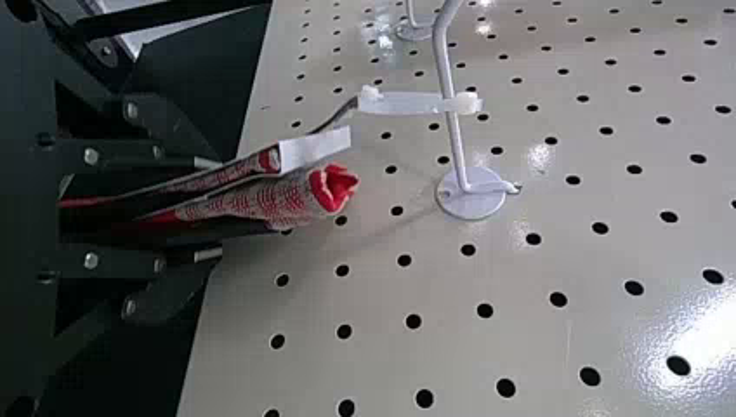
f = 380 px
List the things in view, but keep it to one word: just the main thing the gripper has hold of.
Fabric
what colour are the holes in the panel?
The holes in the panel look black.
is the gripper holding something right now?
Yes, a patterned fabric item.
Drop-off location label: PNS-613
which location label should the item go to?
It should go to PNS-613.
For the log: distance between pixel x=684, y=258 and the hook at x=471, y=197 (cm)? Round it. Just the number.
9
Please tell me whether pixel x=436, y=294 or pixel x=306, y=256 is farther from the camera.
pixel x=306, y=256
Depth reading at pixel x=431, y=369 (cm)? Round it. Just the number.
14
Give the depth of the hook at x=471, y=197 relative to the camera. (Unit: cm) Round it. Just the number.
19
